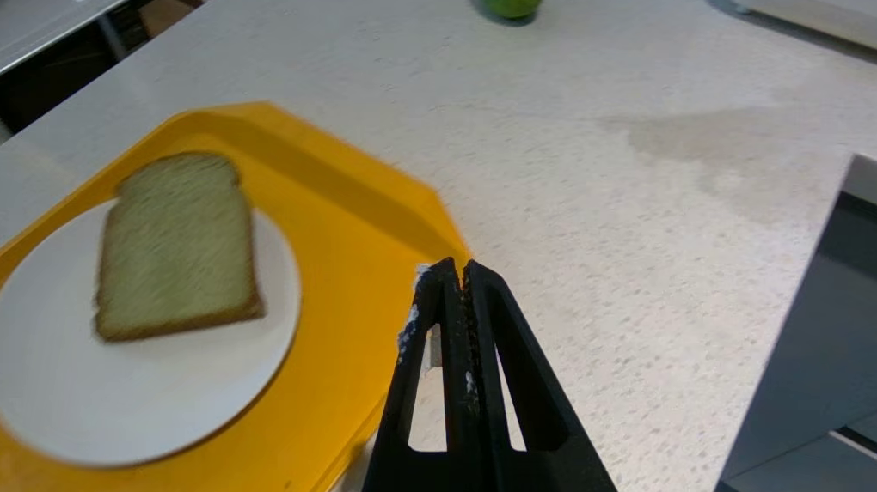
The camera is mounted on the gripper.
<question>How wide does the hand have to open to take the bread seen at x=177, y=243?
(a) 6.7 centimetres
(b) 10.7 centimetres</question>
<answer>(b) 10.7 centimetres</answer>
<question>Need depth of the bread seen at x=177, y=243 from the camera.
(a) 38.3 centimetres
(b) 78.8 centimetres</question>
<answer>(a) 38.3 centimetres</answer>
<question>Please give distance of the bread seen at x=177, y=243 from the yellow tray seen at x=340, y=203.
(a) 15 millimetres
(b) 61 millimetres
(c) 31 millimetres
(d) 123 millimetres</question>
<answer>(d) 123 millimetres</answer>
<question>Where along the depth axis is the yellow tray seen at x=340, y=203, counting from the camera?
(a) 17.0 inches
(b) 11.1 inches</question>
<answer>(a) 17.0 inches</answer>
